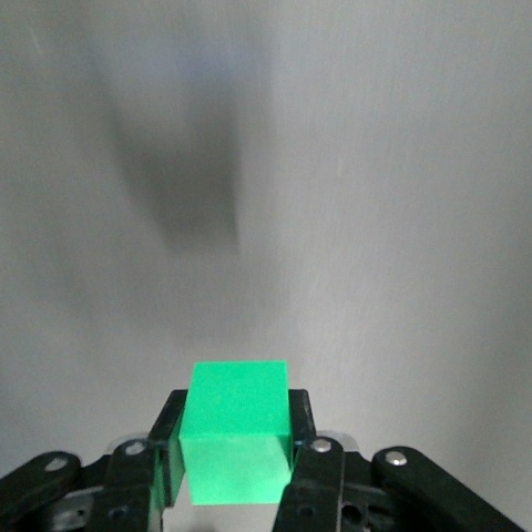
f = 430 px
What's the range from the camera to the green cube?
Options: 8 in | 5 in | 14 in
5 in
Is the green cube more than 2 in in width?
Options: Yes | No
No
